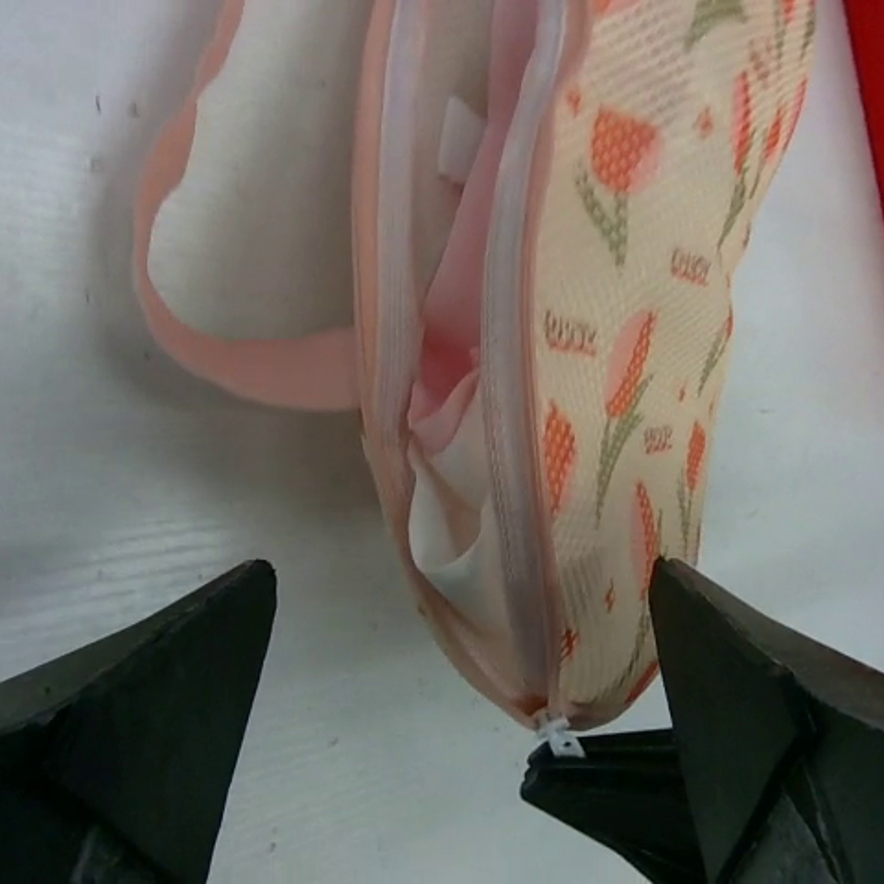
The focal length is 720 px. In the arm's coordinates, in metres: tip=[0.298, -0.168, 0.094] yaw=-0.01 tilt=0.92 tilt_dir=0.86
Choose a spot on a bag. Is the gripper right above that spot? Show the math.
Bag: at (566, 157)
Where the gripper would land: (471, 566)
Error right in the image ~ 0.016 m
Error up in the image ~ 0.081 m
Image right, in the arm's axes = (cos(yaw), sin(yaw)) = (cos(-0.01), sin(-0.01)) = (1.000, -0.010)
Image up, in the arm's axes = (-sin(yaw), cos(yaw)) = (0.010, 1.000)
Move = error right * image right + error up * image up = 0.016 * (1.000, -0.010) + 0.081 * (0.010, 1.000) = (0.017, 0.081) m
Goal = tip + move = (0.298, -0.168) + (0.017, 0.081) = (0.315, -0.087) m
Length of the move = sqrt(0.017**2 + 0.081**2) = 0.083 m
Lined up (within 0.02 m)? 0.083 >= 0.02, so no
